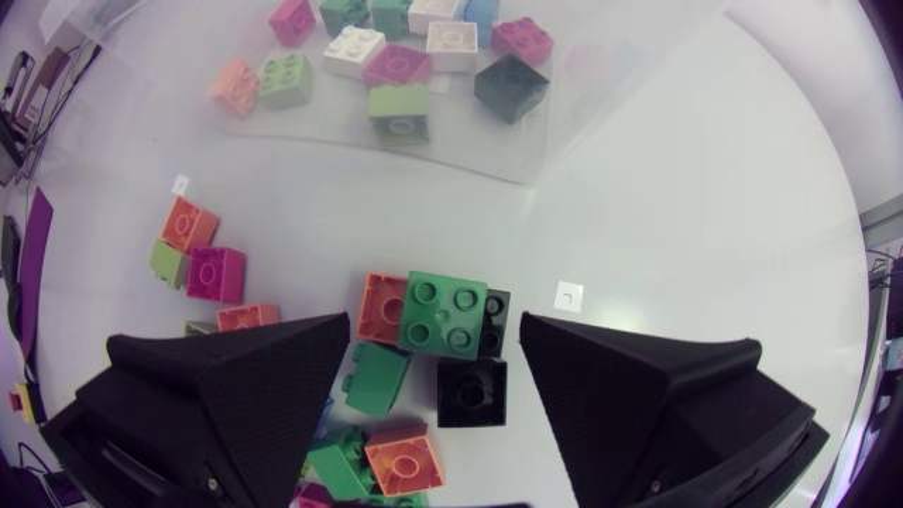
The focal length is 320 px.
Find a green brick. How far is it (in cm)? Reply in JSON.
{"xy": [445, 313], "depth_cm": 12.2}
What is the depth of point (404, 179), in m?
0.180
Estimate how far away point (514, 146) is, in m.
0.133
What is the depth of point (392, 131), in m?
0.148
